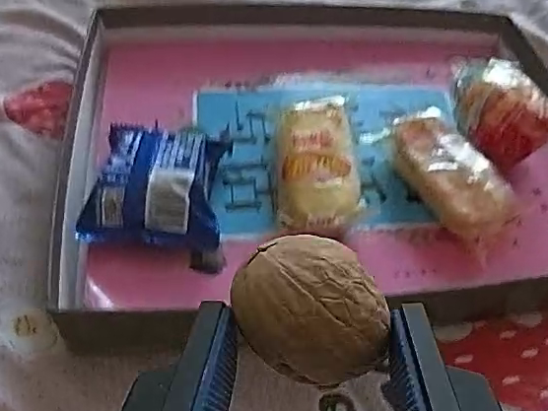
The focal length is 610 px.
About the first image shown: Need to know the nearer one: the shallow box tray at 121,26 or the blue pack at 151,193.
blue pack
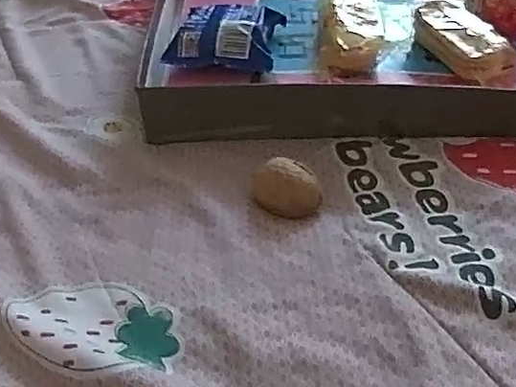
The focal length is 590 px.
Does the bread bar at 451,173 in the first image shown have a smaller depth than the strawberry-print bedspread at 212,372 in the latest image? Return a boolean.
False
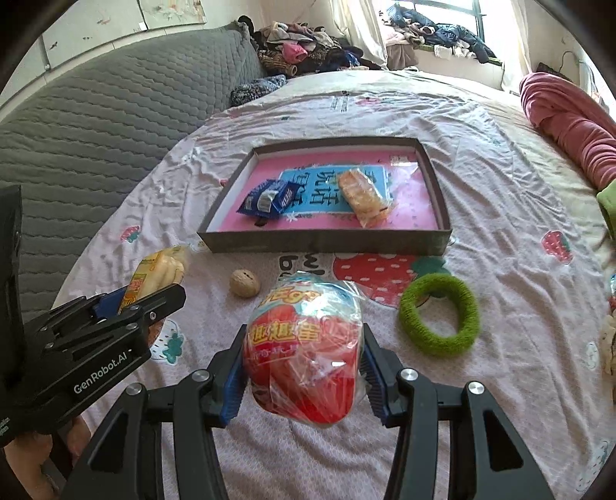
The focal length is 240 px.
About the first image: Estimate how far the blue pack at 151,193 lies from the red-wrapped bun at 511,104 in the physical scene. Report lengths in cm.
20.6
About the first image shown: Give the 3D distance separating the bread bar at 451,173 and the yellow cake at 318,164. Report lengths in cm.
7.3
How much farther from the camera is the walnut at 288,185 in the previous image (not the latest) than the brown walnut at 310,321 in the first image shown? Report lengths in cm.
18.1
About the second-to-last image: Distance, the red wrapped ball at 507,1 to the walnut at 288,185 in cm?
23.1
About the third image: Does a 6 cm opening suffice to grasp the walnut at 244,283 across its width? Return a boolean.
True
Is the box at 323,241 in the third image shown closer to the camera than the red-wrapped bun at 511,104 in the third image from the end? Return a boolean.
True
